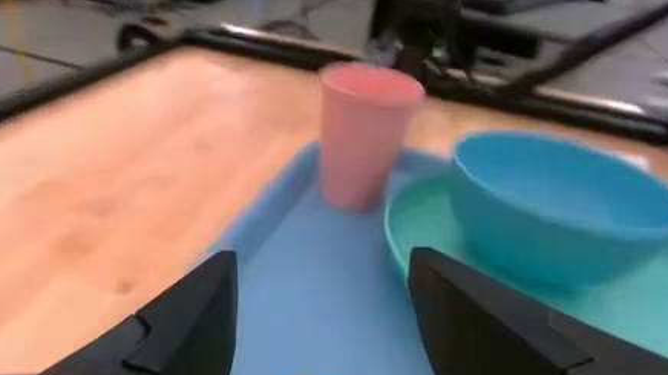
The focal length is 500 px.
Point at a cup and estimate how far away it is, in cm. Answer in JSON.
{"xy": [366, 135], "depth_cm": 39.5}
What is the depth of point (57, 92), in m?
0.602
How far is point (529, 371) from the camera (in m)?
0.064
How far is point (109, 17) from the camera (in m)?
4.273
